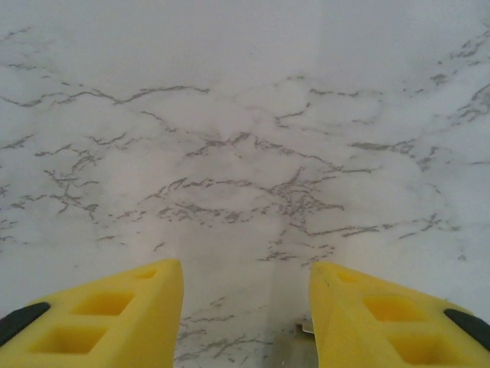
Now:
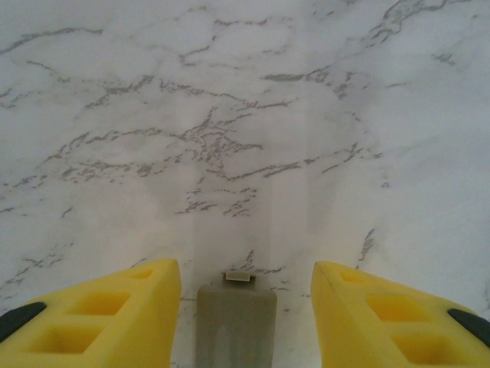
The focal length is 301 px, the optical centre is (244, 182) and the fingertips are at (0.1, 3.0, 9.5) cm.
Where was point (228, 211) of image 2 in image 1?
[306, 264]
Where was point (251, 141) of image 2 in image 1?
[334, 202]
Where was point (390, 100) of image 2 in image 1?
[473, 176]
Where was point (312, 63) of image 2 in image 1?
[398, 135]
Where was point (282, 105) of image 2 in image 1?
[366, 171]
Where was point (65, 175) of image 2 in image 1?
[161, 213]
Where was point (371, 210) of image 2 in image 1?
[445, 280]
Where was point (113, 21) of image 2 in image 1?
[219, 83]
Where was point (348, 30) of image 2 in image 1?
[436, 107]
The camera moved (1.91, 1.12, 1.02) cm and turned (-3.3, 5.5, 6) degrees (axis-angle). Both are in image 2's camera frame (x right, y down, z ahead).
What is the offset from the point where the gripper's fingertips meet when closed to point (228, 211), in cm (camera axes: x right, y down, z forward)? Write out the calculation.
Same point in image 1: (306, 264)
Lens distortion: small
With the camera's turn undone = (306, 264) rotated by (3.3, -5.5, -6) degrees = (283, 239)
Shift in x = 283 − 228 = 55 px
Pixels from centre = 283 − 244 = 39 px
Depth = (focal length × move right − pixels from centre × move ahead) ÷ shift = (301 × 1.91 − 39 × 1.02) ÷ 55 = (574.91 − 39.78) ÷ 55 = 535.13 ÷ 55 = 9.7 cm
Right of the camera = (x − centre x) × depth ÷ focal length = (228 − 244) × 9.7 ÷ 301 = -0.5 cm
Down from the camera = (y − centre y) × depth ÷ focal length = (211 − 182) × 9.7 ÷ 301 = 0.9 cm
Offset = (right, down, depth) − fingertips = (-0.5, 0.9, 9.7) − (0.1, 3.0, 9.5) = (-0.6, -2.1, 0.2) cm
Would the fingertips close on that exact spot? maybe
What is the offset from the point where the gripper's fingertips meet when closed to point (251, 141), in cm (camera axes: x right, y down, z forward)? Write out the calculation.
Same point in image 1: (334, 202)
Lens distortion: small
With the camera's turn undone = (334, 202) rotated by (3.3, -5.5, -6) degrees = (304, 177)
Shift in x = 304 − 251 = 53 px
Pixels from centre = 304 − 244 = 60 px
Depth = (focal length × move right − pixels from centre × move ahead) ÷ shift = (301 × 1.91 − 60 × 1.02) ÷ 53 = (574.91 − 61.2) ÷ 53 = 513.71 ÷ 53 = 9.7 cm
Right of the camera = (x − centre x) × depth ÷ focal length = (251 − 244) × 9.7 ÷ 301 = 0.2 cm
Down from the camera = (y − centre y) × depth ÷ focal length = (141 − 182) × 9.7 ÷ 301 = -1.3 cm
Offset = (right, down, depth) − fingertips = (0.2, -1.3, 9.7) − (0.1, 3.0, 9.5) = (0.1, -4.3, 0.2) cm
Would the fingertips close on that exact spot? no
